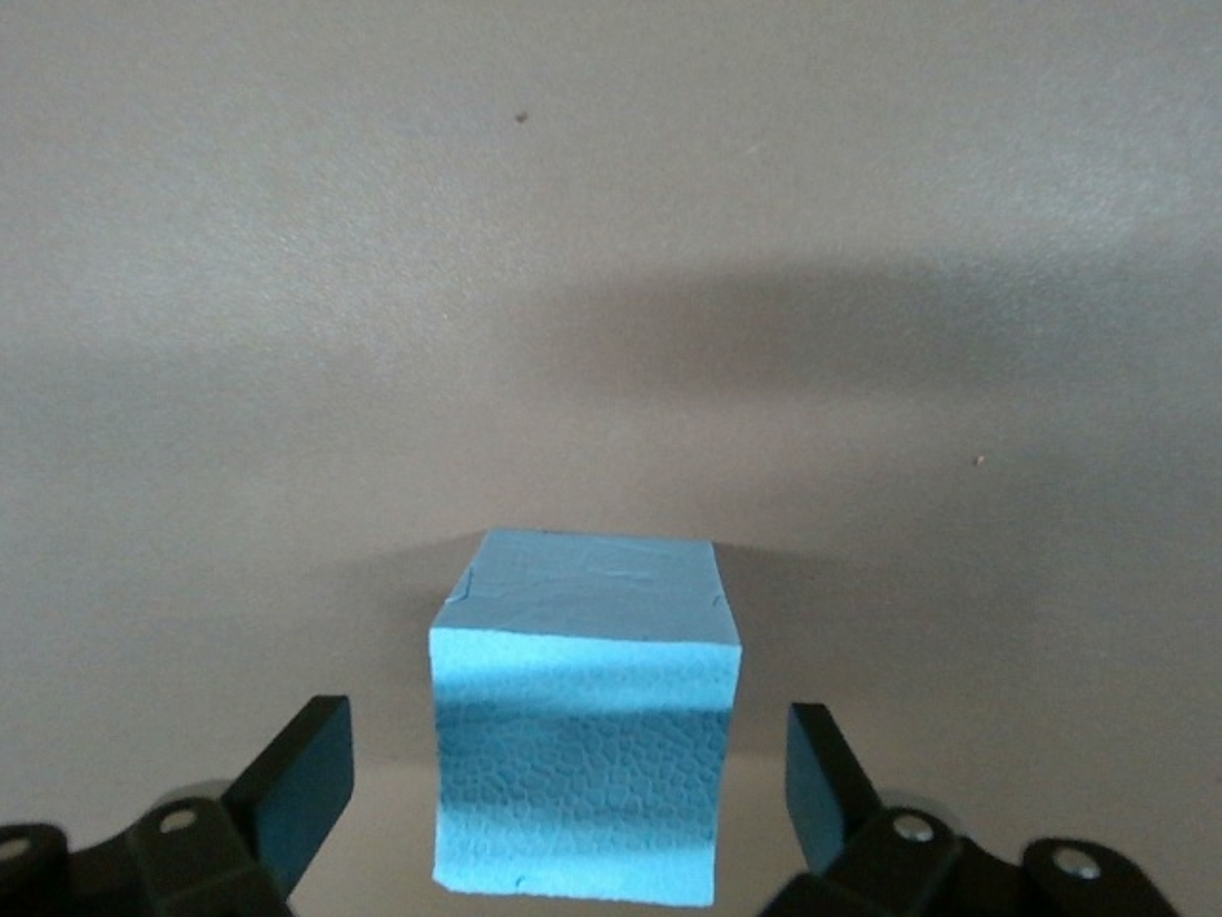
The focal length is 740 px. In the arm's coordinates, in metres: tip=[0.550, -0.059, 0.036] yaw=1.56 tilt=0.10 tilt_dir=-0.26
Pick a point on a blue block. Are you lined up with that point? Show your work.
Blue block: at (577, 755)
Going straight down, the gripper lands at: (570, 746)
Gap right in the picture ≈ 0.004 m
Gap up in the picture ≈ 0.012 m
Picture right, in the arm's axes = (cos(yaw), sin(yaw)) = (cos(1.56), sin(1.56)) = (0.011, 1.000)
Picture up, in the arm's axes = (-sin(yaw), cos(yaw)) = (-1.000, 0.011)
Move = gap right × picture right + gap up × picture up = 0.004 × (0.011, 1.000) + 0.012 × (-1.000, 0.011) = (-0.012, 0.004) m
New position = tip + move = (0.550, -0.059) + (-0.012, 0.004) = (0.538, -0.055) m
Length of the move = √((-0.012)² + 0.004²) = 0.013 m
Lined up (within 0.02 m)? 0.013 < 0.02, so yes
